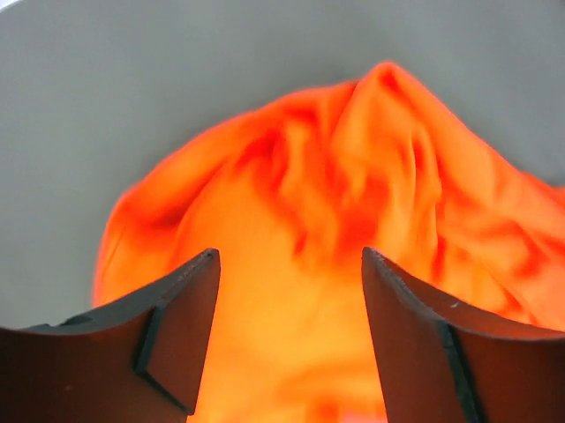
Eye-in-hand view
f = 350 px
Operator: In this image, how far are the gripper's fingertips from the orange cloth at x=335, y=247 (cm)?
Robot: 13.2 cm
